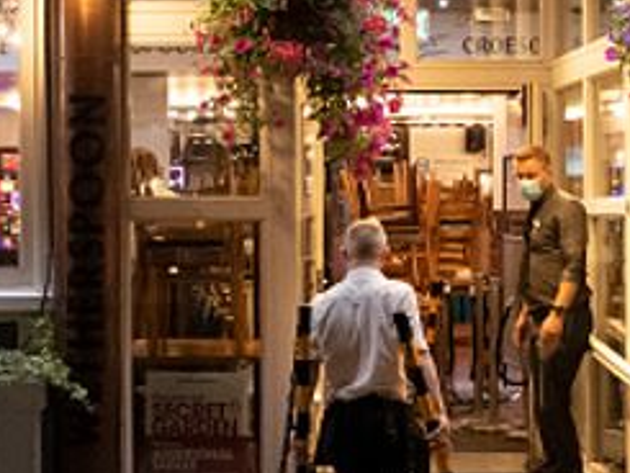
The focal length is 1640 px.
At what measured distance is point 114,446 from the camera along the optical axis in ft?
24.0

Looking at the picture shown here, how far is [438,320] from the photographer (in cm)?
1321

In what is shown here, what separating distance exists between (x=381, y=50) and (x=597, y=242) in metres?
2.99

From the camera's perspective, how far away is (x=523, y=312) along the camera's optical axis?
9.92m

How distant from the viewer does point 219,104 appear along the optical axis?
7.41 meters

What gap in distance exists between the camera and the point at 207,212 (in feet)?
24.6

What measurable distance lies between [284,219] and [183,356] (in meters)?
0.80

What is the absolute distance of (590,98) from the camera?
30.6 ft

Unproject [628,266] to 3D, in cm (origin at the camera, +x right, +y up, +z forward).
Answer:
(168, -16, 887)

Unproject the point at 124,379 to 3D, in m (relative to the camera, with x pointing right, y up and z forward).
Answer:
(-0.86, -0.64, 7.46)

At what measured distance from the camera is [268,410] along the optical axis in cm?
759

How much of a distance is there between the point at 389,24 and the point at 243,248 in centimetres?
127

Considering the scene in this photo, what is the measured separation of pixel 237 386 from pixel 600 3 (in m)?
3.09

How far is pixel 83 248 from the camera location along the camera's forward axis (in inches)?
285

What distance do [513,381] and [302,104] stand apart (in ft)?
21.8

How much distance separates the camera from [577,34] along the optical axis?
9659 mm

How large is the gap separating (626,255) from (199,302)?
8.46 ft

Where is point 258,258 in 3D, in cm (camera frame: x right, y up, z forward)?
(-26, -10, 754)
